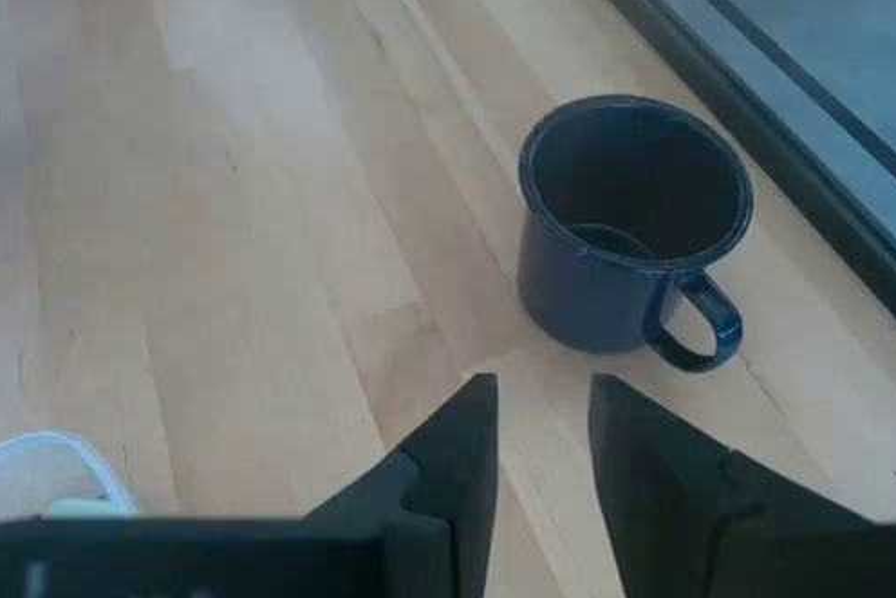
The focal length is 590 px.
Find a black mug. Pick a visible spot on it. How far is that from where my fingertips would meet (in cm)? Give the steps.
Where the fingertips would meet: at (545, 418), depth ≈ 10.9 cm
Black mug: at (633, 206), depth ≈ 32.3 cm
Forward = object depth - fingertip depth = 32.3 - 10.9 = 21.4 cm
Right of the fingertips ≈ 6.9 cm
Down from the fingertips ≈ -8.0 cm
Straight-line distance = √(forward² + right² + down²) = √(21.4² + 6.9² + (-8.0)²) = 23.9 cm
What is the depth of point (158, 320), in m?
0.304
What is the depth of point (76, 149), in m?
0.360
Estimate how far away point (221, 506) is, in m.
0.261
